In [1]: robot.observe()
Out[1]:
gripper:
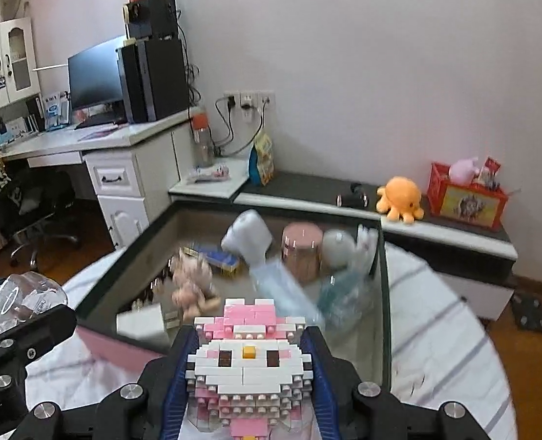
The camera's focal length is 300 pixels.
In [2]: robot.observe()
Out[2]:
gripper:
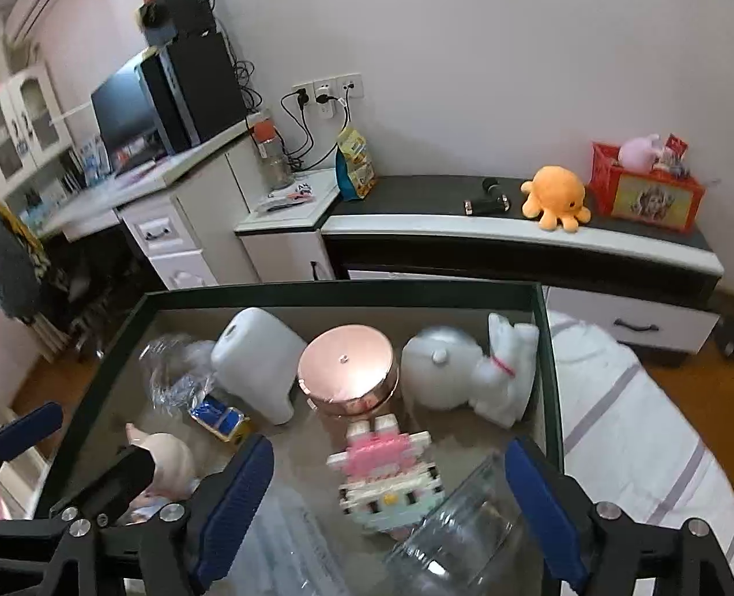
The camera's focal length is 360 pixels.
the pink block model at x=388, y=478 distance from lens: 4.9 inches
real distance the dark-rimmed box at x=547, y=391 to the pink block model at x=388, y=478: 2.9 inches
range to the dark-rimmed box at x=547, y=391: 5.1 inches
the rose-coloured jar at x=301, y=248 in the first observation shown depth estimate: 12.2 inches
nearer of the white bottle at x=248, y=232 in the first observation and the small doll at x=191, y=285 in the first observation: the small doll
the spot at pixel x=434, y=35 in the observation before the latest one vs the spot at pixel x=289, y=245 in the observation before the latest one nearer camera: the spot at pixel x=289, y=245 in the observation before the latest one
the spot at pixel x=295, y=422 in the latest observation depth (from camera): 7.6 inches
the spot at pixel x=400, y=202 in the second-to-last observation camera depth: 40.6 inches
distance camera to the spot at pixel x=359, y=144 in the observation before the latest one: 50.0 inches
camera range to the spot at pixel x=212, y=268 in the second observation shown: 39.7 inches
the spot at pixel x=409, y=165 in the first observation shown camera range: 48.6 inches
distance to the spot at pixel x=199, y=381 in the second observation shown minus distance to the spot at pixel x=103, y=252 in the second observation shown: -46.0 inches
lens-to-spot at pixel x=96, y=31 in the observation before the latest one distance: 52.3 inches
